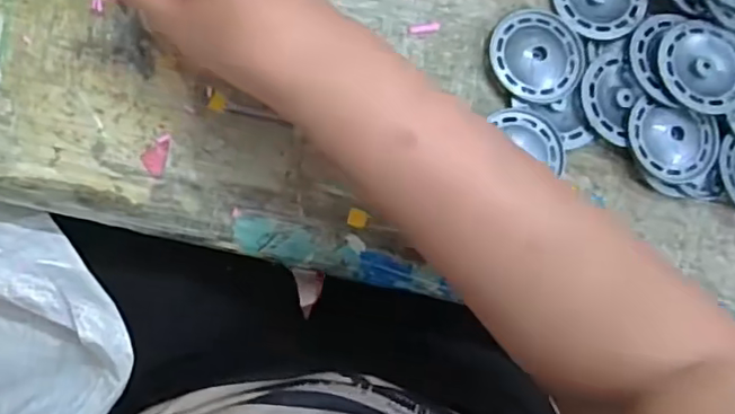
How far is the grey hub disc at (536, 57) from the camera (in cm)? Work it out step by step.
Endpoints: (487, 56), (584, 56)
True size ≈ 5.9 cm
Size in pixels = 584 − 487 = 97 px
Focal length ≈ 650 px
Depth = focal length × true size ÷ size in pixels = 650 × 5.9 ÷ 97 = 39.5 cm
